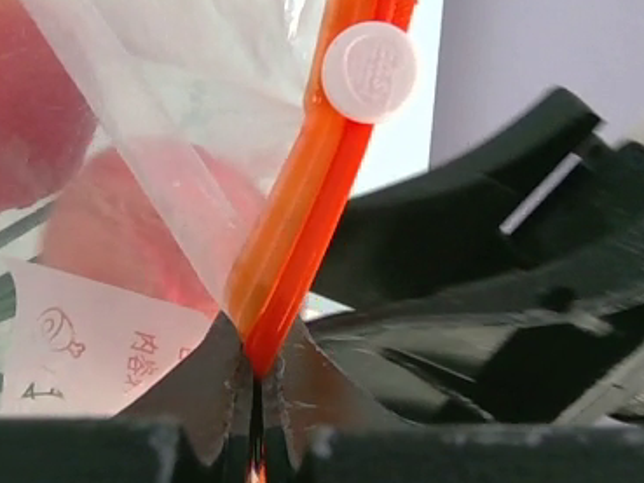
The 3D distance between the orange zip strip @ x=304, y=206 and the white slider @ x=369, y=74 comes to 0.021 m.
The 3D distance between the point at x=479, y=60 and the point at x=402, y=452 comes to 0.861 m.
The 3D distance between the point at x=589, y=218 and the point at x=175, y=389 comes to 0.160 m.
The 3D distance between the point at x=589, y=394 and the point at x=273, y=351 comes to 0.116 m.
